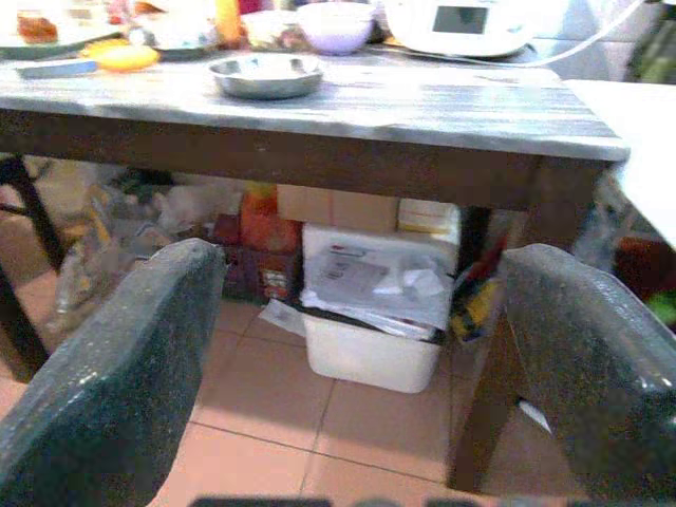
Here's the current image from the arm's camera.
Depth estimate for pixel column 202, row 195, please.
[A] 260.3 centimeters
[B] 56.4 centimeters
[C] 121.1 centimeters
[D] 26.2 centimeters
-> [C] 121.1 centimeters
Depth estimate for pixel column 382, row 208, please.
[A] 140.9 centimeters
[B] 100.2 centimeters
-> [B] 100.2 centimeters
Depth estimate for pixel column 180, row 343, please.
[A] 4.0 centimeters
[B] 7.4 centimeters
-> [B] 7.4 centimeters
